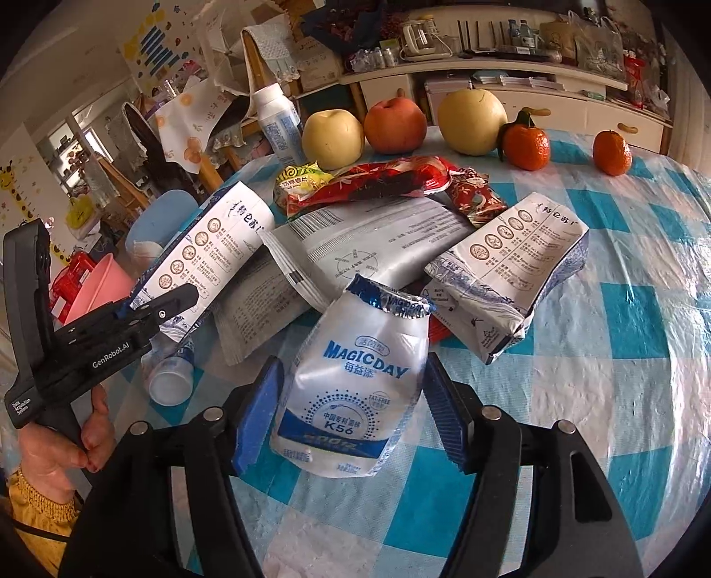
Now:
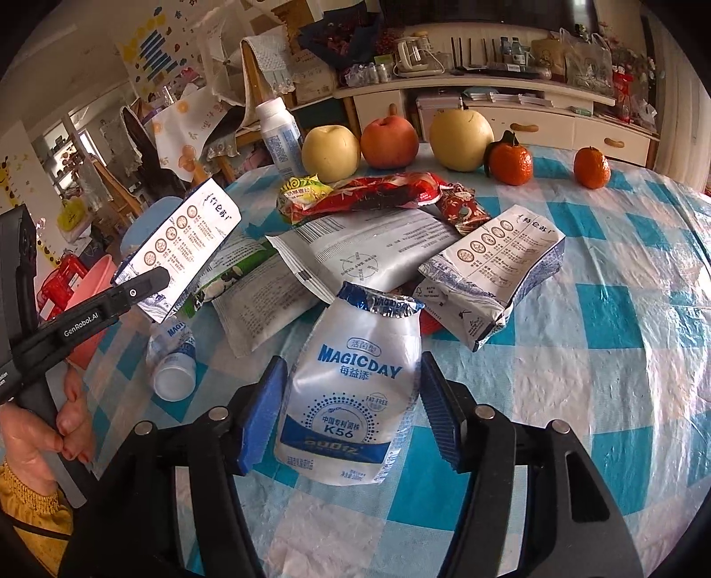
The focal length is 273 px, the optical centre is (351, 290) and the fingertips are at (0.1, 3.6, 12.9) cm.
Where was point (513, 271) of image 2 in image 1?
[534, 270]
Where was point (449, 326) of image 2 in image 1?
[459, 333]
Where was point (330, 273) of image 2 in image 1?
[323, 274]
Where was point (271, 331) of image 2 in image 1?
[263, 337]
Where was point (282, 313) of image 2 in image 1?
[276, 317]
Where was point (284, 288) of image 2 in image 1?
[278, 289]
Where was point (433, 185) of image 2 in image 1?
[442, 170]
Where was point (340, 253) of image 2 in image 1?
[335, 251]
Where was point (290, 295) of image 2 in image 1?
[284, 297]
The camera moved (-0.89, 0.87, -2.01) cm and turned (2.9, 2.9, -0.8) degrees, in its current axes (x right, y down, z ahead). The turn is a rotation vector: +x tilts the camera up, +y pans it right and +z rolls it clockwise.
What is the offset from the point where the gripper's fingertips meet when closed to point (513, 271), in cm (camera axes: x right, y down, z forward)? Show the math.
Same point in image 1: (534, 270)
Lens distortion: large, but it has little effect on this depth
With the camera's turn undone = (534, 270) rotated by (-2.9, -2.9, 0.8) degrees = (514, 287)
Disparity in y = 287 − 271 = 16 px
Pixels from centre = 287 − 290 = -3 px
Depth = (focal length × move down − pixels from centre × move ahead) / disparity = (273 × 0.87 − (-3) × (-2.01)) / 16 = (237.51 − 6.03) / 16 = 231.48 / 16 = 14.5 cm
Right of the camera ≈ 9.9 cm
Down from the camera ≈ -1.2 cm
Offset = (right, down, depth) − fingertips = (9.9, -1.2, 14.5) − (0.1, 3.6, 12.9) = (9.8, -4.8, 1.6) cm
Between the fingers? no
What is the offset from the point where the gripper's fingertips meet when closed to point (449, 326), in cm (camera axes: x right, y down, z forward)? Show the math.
Same point in image 1: (459, 333)
Lens distortion: small
With the camera's turn undone = (459, 333) rotated by (-2.9, -2.9, 0.8) degrees = (444, 348)
Disparity in y = 348 − 326 = 22 px
Pixels from centre = 348 − 290 = 58 px
Depth = (focal length × move down − pixels from centre × move ahead) / disparity = (273 × 0.87 − 58 × (-2.01)) / 22 = (237.51 − (-116.58)) / 22 = 354.09 / 22 = 16.1 cm
Right of the camera ≈ 6.1 cm
Down from the camera ≈ 2.2 cm
Offset = (right, down, depth) − fingertips = (6.1, 2.2, 16.1) − (0.1, 3.6, 12.9) = (6.0, -1.4, 3.2) cm
Between the fingers? no
